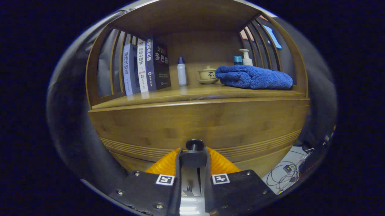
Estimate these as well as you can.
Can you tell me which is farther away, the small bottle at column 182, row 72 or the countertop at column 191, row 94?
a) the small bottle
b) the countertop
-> a) the small bottle
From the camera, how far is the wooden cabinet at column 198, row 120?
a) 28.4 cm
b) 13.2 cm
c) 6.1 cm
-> b) 13.2 cm
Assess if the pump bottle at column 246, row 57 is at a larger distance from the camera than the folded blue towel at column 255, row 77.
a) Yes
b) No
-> a) Yes
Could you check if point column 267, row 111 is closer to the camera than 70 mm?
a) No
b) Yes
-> a) No
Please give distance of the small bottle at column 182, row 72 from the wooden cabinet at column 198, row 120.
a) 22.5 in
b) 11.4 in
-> b) 11.4 in
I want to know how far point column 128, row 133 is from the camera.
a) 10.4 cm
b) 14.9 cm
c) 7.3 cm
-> b) 14.9 cm
